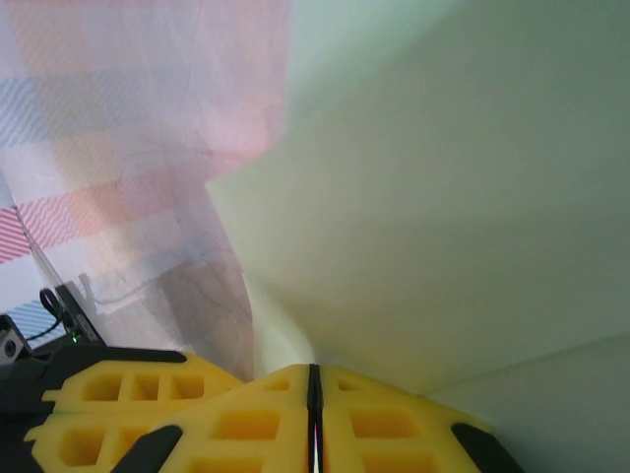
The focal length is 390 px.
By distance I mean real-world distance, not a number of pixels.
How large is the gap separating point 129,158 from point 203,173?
53 mm

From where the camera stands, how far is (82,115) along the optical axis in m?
0.163

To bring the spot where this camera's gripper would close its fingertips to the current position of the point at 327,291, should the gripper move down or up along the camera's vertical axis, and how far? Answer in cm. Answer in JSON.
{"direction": "up", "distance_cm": 2.4}

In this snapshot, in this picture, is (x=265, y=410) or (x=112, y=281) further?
(x=112, y=281)

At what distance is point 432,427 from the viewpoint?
0.061 metres

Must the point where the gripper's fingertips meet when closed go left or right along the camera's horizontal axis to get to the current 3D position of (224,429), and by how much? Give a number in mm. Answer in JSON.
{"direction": "left", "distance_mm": 16}

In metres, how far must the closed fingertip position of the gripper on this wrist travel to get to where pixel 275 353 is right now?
0.020

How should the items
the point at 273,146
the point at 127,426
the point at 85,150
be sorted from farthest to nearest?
the point at 85,150 → the point at 127,426 → the point at 273,146

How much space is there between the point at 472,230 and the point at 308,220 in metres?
0.033

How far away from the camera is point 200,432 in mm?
61

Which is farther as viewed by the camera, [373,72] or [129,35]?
[129,35]

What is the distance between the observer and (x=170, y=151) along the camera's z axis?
0.368ft

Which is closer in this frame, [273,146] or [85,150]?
[273,146]

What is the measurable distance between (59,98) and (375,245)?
184mm

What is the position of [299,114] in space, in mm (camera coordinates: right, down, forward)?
(-2, -22, 69)

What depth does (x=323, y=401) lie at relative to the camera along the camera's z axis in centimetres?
7.1

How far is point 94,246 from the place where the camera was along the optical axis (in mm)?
245

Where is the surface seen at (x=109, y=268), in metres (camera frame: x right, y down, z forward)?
(-0.124, 0.019, 0.237)

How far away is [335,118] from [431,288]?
31 millimetres

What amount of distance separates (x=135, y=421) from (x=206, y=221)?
0.058 metres

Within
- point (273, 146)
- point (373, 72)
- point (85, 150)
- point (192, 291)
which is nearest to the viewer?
point (373, 72)

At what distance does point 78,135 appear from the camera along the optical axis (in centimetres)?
17.9

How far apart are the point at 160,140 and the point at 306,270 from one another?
6.5 cm

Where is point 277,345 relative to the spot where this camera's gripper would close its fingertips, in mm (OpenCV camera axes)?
(-11, -6, 13)

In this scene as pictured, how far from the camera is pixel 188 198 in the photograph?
0.115 meters

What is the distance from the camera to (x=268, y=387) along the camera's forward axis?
0.077 metres

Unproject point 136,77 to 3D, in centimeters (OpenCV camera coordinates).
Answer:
(-5.1, -4.7, 11.1)
